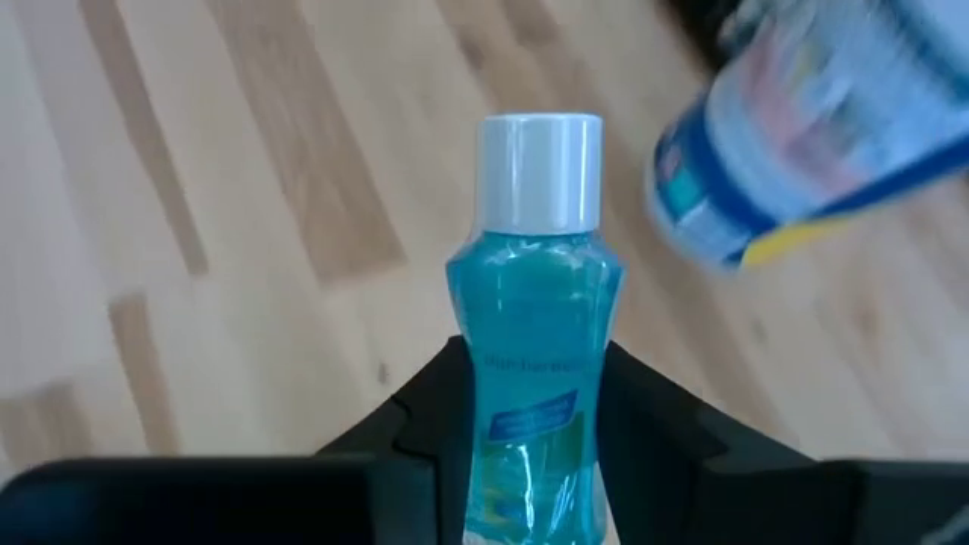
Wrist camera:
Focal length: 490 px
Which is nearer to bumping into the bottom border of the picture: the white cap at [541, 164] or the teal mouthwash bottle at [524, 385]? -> the teal mouthwash bottle
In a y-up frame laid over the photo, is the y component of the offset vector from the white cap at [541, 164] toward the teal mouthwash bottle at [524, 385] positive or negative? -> negative
